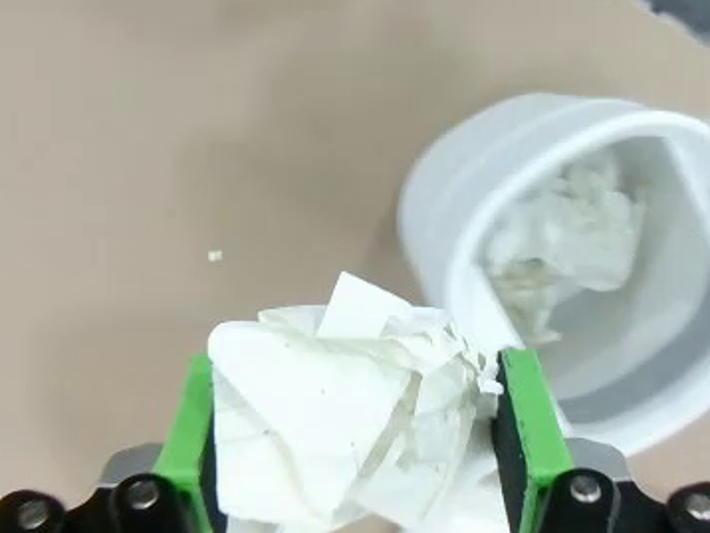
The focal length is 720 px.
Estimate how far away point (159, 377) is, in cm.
37.5
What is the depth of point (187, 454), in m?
0.107
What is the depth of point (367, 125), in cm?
36.6
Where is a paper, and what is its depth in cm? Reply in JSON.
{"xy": [348, 399], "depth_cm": 13.1}
